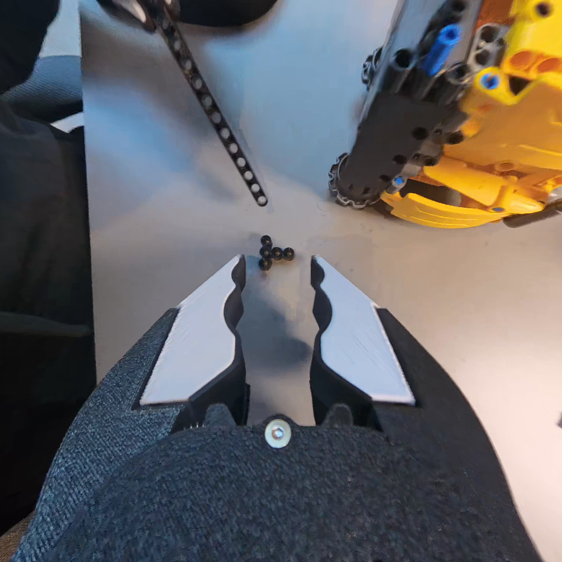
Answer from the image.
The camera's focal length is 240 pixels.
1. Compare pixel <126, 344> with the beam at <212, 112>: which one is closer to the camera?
The beam at <212, 112>
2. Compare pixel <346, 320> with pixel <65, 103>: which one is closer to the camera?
Pixel <346, 320>
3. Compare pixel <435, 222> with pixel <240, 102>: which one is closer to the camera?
Pixel <435, 222>
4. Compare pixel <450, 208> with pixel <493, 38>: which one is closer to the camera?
Pixel <493, 38>
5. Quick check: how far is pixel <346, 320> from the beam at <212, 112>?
Approximately 12.6 cm
